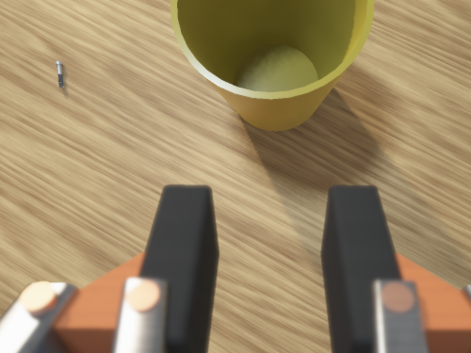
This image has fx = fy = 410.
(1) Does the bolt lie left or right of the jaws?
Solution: Left
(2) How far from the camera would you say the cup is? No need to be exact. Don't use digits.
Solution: Ten inches
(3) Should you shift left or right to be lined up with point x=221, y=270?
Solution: Left
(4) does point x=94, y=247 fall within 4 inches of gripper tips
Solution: No
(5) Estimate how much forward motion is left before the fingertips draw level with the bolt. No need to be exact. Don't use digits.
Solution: Eight inches
